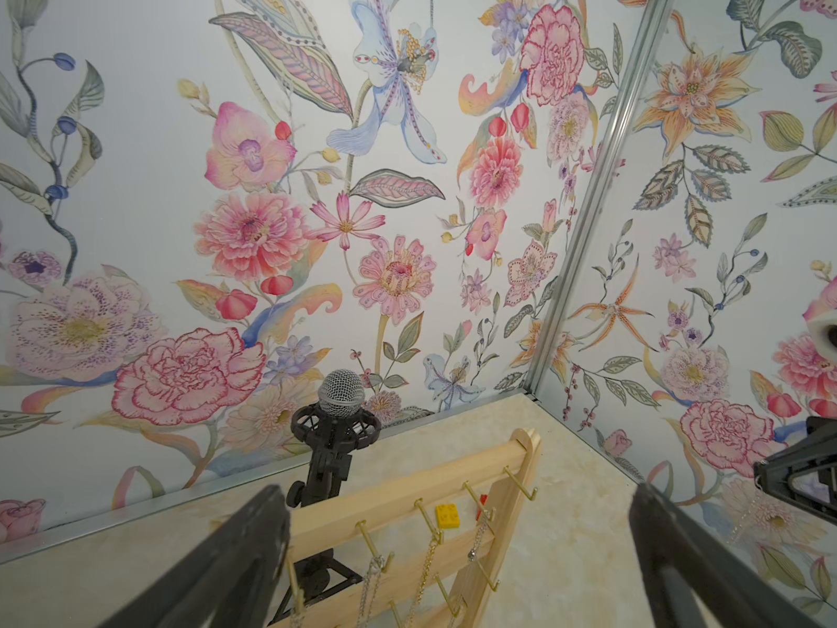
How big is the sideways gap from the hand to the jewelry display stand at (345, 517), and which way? 66mm to the left
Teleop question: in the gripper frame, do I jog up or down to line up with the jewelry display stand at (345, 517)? down
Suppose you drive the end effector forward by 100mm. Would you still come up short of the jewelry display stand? no
